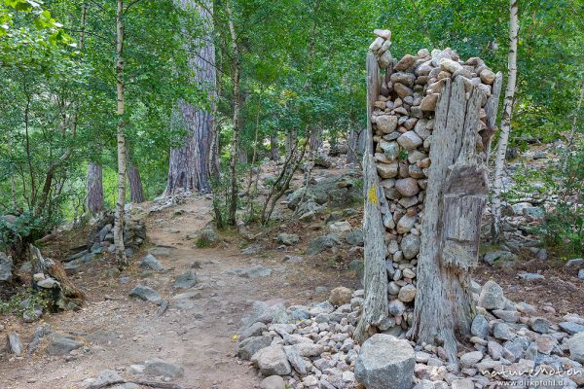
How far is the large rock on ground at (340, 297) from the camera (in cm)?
548.4
